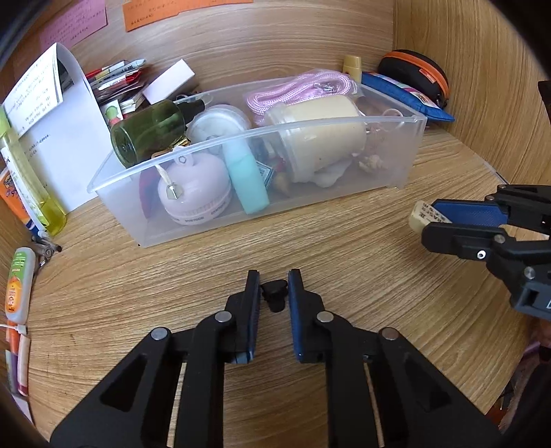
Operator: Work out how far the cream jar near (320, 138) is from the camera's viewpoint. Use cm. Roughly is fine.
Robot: 12 centimeters
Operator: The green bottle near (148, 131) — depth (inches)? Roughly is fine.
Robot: 5 inches
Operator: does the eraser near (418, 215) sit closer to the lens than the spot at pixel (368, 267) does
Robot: yes
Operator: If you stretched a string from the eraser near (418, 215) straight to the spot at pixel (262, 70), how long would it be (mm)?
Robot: 346 millimeters
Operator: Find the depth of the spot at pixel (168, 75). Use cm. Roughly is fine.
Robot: 20 centimeters
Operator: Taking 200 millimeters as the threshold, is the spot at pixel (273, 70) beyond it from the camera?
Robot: yes
